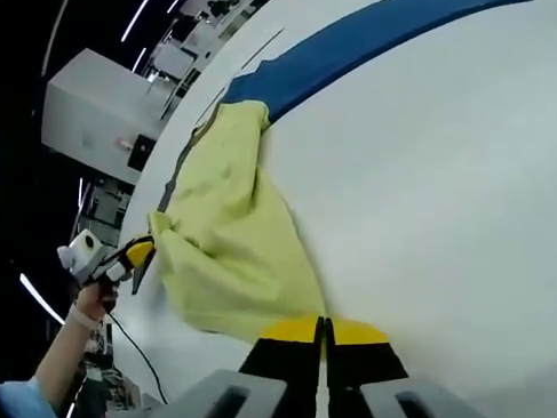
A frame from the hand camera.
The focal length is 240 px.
What's the distance to the point at (356, 161) from the camera position? Answer in a sentence.
The point at (356, 161) lies at roughly 13.9 centimeters from the camera.
The point at (419, 286) is how far from the camera? Answer in a sentence.
In camera coordinates, the point at (419, 286) has a depth of 8.9 centimeters.
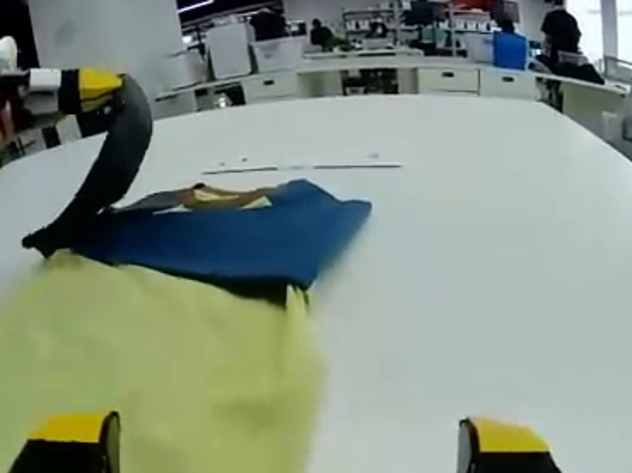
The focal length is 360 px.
What's the distance to the point at (55, 29) from the camera position? Answer in a sentence.
The point at (55, 29) lies at roughly 203.9 centimeters from the camera.
The point at (156, 82) is how far from the camera? Answer in a sentence.
In camera coordinates, the point at (156, 82) has a depth of 260.8 centimeters.
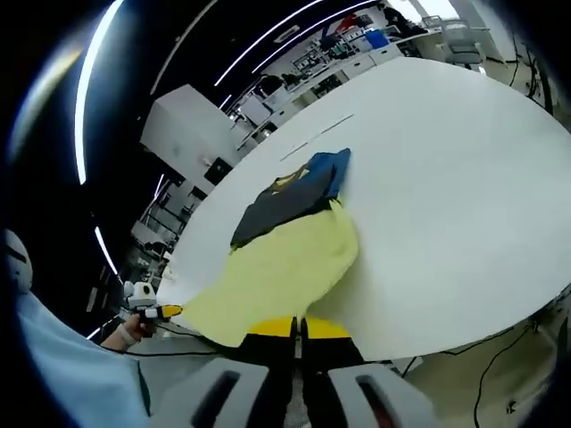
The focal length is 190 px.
What's the distance to the point at (417, 330) from the camera position? Answer in a sentence.
The point at (417, 330) lies at roughly 12.0 centimeters from the camera.
The point at (439, 200) is how far from the camera? Answer in a sentence.
In camera coordinates, the point at (439, 200) has a depth of 16.8 centimeters.
